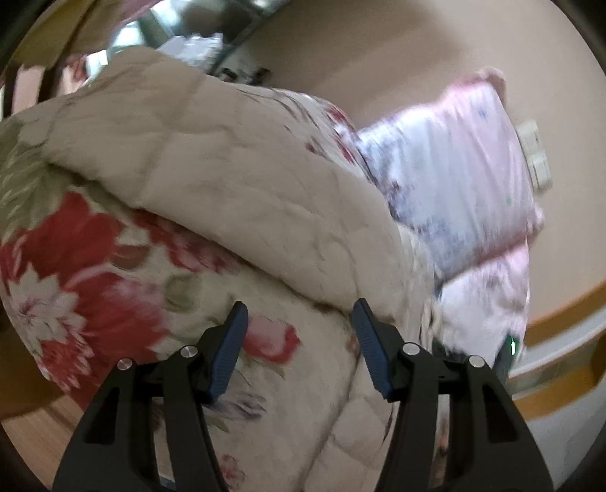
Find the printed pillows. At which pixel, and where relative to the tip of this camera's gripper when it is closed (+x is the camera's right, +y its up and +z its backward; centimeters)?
(466, 170), offset (32.3, 17.9, -22.5)

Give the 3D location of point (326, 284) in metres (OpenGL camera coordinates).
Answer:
(0.018, -0.029, -0.168)

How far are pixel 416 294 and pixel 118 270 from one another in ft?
1.248

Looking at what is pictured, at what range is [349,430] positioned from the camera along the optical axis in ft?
0.419

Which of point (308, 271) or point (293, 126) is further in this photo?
point (293, 126)

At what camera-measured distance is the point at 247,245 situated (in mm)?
134

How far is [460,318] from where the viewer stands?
45.8cm

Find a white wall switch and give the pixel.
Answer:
(533, 148)

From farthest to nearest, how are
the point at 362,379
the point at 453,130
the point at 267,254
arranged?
the point at 453,130 > the point at 362,379 > the point at 267,254

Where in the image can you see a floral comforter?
(95, 265)

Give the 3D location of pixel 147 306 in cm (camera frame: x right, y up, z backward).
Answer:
(-7.0, -2.8, -8.6)

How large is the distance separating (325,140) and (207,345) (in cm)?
30.4

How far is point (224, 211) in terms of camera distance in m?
0.127

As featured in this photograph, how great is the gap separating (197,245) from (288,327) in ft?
0.250

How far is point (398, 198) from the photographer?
417 mm

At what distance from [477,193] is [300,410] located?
479 mm

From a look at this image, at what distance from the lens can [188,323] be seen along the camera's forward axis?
0.098 metres

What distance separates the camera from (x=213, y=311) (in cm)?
11.1

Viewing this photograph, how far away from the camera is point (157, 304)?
0.090 m

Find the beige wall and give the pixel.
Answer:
(360,49)
